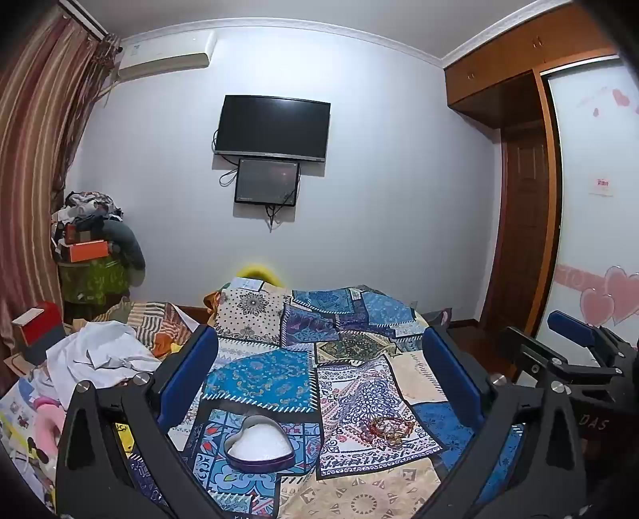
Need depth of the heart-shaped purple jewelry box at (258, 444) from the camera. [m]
0.270
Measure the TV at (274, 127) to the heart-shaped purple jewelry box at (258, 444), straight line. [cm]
159.8
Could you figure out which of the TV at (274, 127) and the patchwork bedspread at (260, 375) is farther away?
TV
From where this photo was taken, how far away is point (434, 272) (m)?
1.891
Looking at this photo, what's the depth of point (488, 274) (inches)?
77.6
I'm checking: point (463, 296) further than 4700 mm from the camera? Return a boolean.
False
